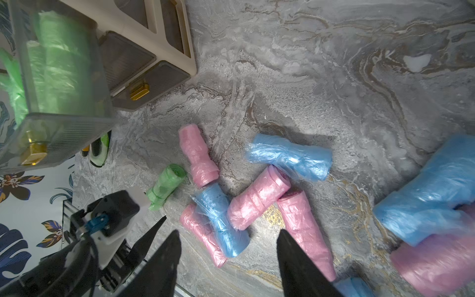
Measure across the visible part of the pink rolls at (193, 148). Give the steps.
True size ≈ 10.0 cm
Edge pixels: (183, 126), (209, 182)
Size in pixels = √((209 - 183)² + (182 - 126)²) = 62 px
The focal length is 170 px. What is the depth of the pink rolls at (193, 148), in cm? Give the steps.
Depth = focal length · true size / size in pixels = 170 · 10.0 / 62 = 27.4 cm
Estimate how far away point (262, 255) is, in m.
0.258
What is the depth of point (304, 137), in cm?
23.0
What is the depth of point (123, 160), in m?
0.429
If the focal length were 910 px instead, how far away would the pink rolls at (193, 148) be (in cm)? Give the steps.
Depth = focal length · true size / size in pixels = 910 · 10.0 / 62 = 146.8 cm
